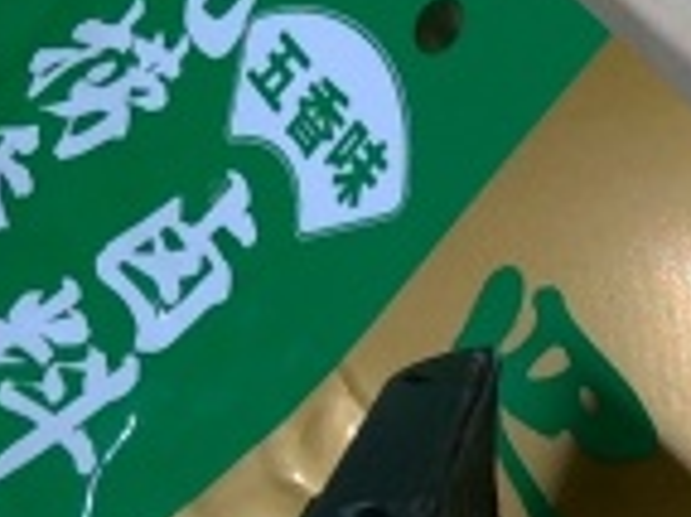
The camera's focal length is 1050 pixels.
<question>Answer this for the image: pixel (437,103) closer to the camera than pixel (630,311)? Reply YES or NO.</question>
<answer>NO.</answer>
<question>Distance of pixel (616,234) from camera < 30 centimeters? Reply YES or NO.</question>
<answer>YES.</answer>
<question>Which sits further from the lens, pixel (36,186) or pixel (181,427)?</question>
<answer>pixel (36,186)</answer>
